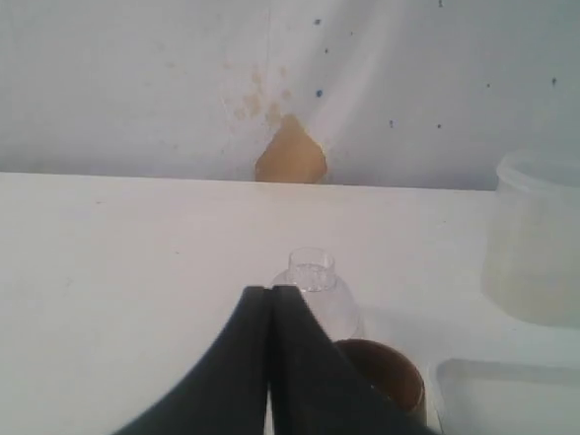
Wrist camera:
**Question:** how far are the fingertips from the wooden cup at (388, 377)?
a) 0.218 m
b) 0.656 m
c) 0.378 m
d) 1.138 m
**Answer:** a)

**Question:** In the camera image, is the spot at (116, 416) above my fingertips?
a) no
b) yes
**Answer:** a)

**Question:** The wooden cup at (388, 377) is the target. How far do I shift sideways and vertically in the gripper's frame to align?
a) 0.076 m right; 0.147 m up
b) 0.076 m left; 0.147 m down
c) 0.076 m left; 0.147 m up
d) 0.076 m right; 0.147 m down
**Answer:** d)

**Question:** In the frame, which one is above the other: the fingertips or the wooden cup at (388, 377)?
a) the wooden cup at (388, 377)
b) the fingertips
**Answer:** b)

